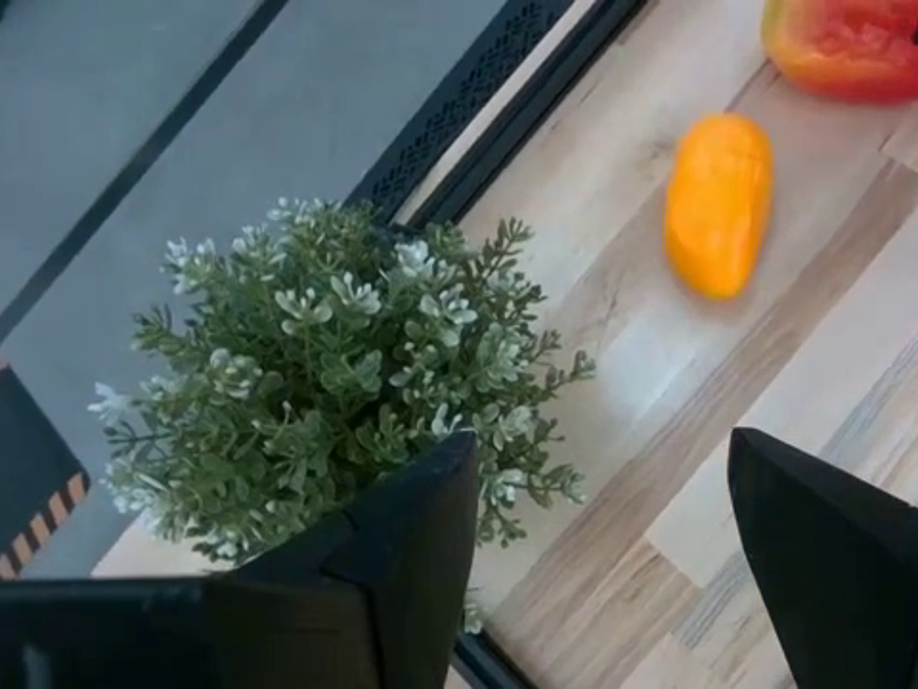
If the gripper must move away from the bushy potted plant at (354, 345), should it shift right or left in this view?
right
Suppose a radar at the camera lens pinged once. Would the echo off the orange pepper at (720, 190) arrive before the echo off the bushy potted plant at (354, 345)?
no
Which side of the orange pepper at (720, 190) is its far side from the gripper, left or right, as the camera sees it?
right
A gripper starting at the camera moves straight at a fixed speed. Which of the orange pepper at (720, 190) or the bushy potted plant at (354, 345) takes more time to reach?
the orange pepper
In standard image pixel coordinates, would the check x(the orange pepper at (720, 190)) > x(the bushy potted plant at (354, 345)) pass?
yes
